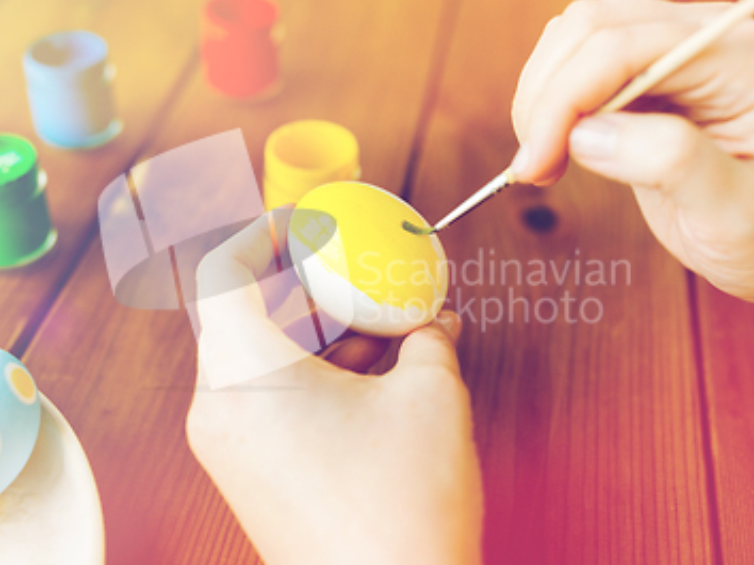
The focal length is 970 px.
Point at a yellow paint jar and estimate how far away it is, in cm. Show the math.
Position in the image: (307, 160)
Edges: (265, 182), (354, 137)
Apparent size = √((354 − 265)² + (182 − 137)²) = 100 px
Actual size ≈ 3.4 cm
Distance from the camera = focal length × actual size ÷ apparent size = 970 × 3.4 ÷ 100 = 33.0 cm
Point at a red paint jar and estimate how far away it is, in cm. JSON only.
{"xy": [241, 43], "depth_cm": 36.6}
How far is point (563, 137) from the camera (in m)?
0.266
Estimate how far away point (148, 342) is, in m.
0.296
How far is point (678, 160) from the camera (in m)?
0.238
